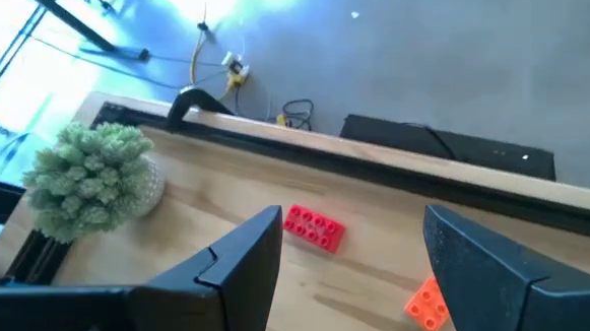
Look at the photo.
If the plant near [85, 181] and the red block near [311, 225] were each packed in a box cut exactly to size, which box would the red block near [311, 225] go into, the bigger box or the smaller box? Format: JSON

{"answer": "the smaller box"}

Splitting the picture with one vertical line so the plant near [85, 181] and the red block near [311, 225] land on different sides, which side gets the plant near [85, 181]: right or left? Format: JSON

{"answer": "left"}

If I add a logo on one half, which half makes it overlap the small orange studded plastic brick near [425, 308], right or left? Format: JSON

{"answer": "right"}

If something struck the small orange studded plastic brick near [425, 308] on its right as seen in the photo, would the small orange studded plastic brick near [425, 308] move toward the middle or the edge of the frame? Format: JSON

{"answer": "the middle"}

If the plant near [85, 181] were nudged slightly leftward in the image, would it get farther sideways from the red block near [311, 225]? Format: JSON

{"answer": "yes"}

